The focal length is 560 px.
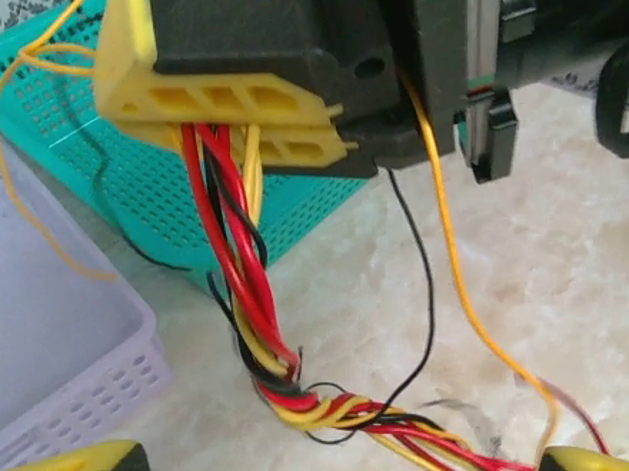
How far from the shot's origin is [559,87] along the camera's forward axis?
64.0 centimetres

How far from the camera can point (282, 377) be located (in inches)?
5.59

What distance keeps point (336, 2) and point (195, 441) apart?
0.331 metres

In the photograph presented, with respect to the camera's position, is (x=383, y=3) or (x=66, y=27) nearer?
(x=383, y=3)

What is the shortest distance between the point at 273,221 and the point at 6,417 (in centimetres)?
23.2

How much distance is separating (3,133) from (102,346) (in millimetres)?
177

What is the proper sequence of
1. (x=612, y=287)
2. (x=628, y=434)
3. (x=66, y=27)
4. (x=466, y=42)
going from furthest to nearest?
(x=66, y=27)
(x=612, y=287)
(x=628, y=434)
(x=466, y=42)

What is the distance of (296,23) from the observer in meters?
0.107

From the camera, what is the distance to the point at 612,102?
0.128 m

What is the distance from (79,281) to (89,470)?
41.8cm

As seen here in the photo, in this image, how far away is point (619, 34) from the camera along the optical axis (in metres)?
0.116

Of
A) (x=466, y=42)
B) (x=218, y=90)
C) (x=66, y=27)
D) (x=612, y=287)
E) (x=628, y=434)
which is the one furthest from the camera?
(x=66, y=27)

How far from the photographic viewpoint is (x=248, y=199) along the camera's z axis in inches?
5.12

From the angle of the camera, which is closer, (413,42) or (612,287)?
(413,42)

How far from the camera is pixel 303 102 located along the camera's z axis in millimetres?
118

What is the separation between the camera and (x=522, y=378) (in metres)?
0.382

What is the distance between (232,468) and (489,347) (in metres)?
0.195

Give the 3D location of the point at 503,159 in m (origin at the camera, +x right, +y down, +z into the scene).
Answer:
(0.052, -0.021, 0.152)

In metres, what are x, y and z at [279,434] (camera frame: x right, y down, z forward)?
(-0.023, 0.134, 0.371)

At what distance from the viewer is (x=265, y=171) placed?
6.12 inches

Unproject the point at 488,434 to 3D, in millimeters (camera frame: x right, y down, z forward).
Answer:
(114, 131, 359)

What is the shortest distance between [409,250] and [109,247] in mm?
257
